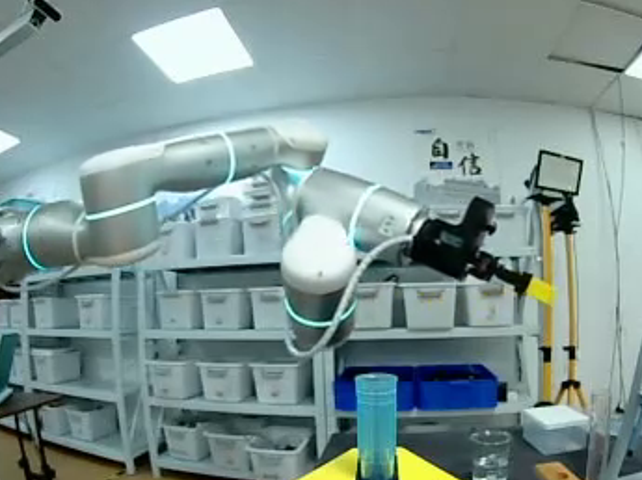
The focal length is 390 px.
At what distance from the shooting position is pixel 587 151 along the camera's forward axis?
244.1cm

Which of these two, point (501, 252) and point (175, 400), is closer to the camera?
point (501, 252)

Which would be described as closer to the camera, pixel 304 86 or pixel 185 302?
pixel 185 302

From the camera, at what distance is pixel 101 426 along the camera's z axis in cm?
242.3

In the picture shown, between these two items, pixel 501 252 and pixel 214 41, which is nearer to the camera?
pixel 501 252

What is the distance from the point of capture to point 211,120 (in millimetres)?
3115

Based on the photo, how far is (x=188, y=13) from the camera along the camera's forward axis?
1.870 m

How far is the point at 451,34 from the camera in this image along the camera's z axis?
203.9 centimetres

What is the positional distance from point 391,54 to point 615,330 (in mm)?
2423

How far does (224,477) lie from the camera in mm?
2099

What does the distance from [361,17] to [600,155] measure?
2.013 metres

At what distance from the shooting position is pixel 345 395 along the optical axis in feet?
6.222

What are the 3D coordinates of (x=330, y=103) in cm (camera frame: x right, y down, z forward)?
(4.4, -105.0, 288.9)

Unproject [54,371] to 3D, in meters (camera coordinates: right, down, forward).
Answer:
(-2.117, 0.876, 2.419)

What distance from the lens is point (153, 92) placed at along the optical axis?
262.7 centimetres

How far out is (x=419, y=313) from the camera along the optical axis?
6.178 feet

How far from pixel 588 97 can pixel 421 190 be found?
155.7cm

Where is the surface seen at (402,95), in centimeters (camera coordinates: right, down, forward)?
(57.5, -110.6, 279.2)

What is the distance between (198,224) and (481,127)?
2038 millimetres

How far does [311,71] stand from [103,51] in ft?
4.673

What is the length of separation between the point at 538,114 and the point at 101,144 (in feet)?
12.451
